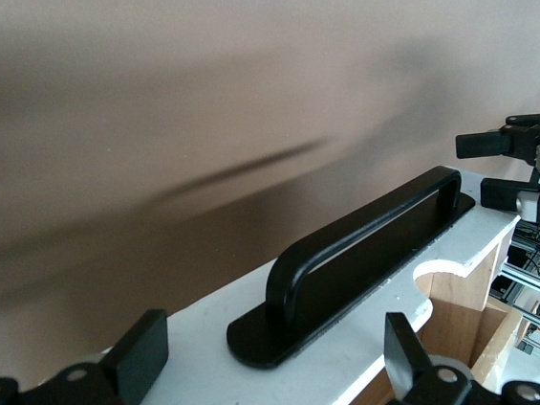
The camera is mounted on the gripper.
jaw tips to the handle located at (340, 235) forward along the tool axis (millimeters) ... 32
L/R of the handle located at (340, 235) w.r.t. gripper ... right
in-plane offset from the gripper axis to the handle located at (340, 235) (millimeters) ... right 31; up 31
